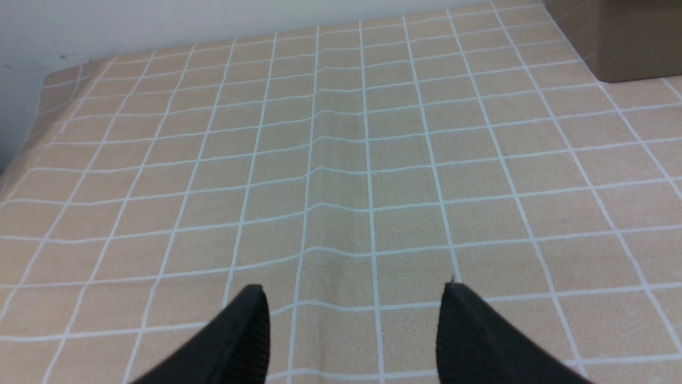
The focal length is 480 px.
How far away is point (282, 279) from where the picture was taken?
11.01 inches

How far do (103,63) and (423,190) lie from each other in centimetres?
39.2

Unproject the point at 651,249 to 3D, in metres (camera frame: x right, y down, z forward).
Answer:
(0.174, 0.029, 0.272)

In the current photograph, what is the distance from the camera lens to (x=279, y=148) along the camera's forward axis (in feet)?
1.230

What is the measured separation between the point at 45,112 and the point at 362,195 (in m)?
0.360

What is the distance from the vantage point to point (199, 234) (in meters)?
0.315

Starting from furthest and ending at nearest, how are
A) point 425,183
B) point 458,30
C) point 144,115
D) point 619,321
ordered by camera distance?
point 458,30
point 144,115
point 425,183
point 619,321

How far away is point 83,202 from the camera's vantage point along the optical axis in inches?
13.77

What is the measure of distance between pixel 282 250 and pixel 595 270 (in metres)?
0.179

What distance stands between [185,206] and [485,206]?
20.4 centimetres

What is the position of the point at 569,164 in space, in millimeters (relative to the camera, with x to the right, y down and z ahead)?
(153, -23, 327)

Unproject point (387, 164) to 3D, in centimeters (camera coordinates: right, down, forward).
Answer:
(3.2, -2.4, 34.8)

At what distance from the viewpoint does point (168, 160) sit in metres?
0.378

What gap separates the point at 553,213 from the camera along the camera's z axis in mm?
298

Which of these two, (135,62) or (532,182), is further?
(135,62)

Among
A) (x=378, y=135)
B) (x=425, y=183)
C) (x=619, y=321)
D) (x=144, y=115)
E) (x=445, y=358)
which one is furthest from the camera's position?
(x=144, y=115)

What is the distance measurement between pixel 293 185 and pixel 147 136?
15.1 centimetres

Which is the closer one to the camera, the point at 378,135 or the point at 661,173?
the point at 661,173

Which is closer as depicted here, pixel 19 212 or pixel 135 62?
pixel 19 212

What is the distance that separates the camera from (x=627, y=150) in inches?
13.04

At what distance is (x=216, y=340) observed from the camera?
88 millimetres

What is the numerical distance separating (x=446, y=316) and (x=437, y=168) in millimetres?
239

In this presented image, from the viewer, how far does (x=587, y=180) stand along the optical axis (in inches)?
12.40
